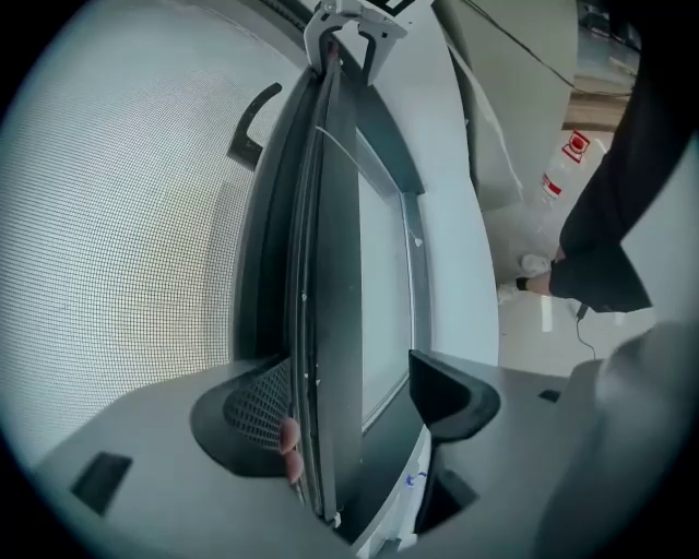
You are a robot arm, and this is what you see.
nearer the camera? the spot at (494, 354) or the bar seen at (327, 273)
the bar seen at (327, 273)
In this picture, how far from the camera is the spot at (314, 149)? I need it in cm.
11.2cm
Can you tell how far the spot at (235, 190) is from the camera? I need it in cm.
13.1cm
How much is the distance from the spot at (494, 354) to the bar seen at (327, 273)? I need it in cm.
82.8cm
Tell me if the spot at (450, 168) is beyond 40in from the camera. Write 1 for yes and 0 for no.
0
